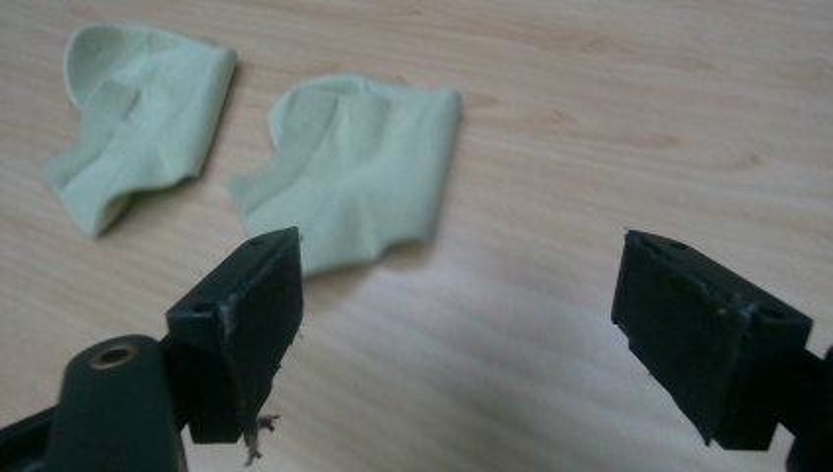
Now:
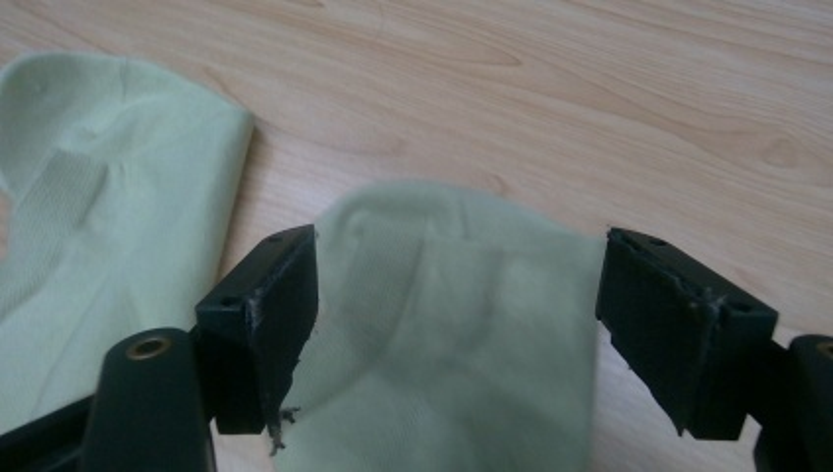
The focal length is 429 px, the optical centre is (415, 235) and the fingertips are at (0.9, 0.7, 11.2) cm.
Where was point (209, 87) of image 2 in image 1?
[205, 43]
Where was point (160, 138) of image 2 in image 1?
[174, 73]
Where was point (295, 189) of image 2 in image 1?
[264, 96]
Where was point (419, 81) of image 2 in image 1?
[350, 30]
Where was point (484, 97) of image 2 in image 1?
[394, 34]
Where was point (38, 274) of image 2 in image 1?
[100, 145]
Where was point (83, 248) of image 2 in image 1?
[127, 129]
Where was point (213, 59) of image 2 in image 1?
[209, 31]
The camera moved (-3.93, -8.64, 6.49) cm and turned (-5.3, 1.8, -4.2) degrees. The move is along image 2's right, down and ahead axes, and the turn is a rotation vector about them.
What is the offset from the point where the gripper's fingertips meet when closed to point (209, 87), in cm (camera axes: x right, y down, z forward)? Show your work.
In image 1: (205, 43)
Lens distortion: small
Corrected for the turn = (205, 43) rotated by (5.3, -1.8, 4.2) degrees = (194, -27)
Parallax in y = -27 − 87 = -114 px
Pixels from centre = -27 − 235 = -262 px
Depth = (focal length × move down − pixels from centre × move ahead) / parallax = (429 × (-8.64) − (-262) × 6.49) / (-114) = (-3706.56 − (-1700.38)) / (-114) = -2006.18 / (-114) = 17.6 cm
Right of the camera ≈ -8.6 cm
Down from the camera ≈ -6.1 cm
From the fingertips = (right, down, depth) − fingertips = (-8.6, -6.1, 17.6) − (0.9, 0.7, 11.2) = (-9.5, -6.8, 6.4) cm
Would the fingertips close on that exact spot? no
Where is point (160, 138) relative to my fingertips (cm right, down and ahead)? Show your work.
In image 1: (174, 73)
Lens distortion: small
Corrected for the turn = (174, 73) rotated by (5.3, -1.8, 4.2) degrees = (160, 3)
Parallax in y = 3 − 138 = -135 px
Pixels from centre = 3 − 235 = -232 px
Depth = (focal length × move down − pixels from centre × move ahead) / parallax = (429 × (-8.64) − (-232) × 6.49) / (-135) = (-3706.56 − (-1505.68)) / (-135) = -2200.88 / (-135) = 16.3 cm
Right of the camera = (x − centre x) × depth / focal length = (160 − 415) × 16.3 / 429 = -9.7 cm
Down from the camera = (y − centre y) × depth / focal length = (138 − 235) × 16.3 / 429 = -3.7 cm
From the fingertips = (right, down, depth) − fingertips = (-9.7, -3.7, 16.3) − (0.9, 0.7, 11.2) = (-10.6, -4.4, 5.1) cm
Would the fingertips close on that exact spot? no
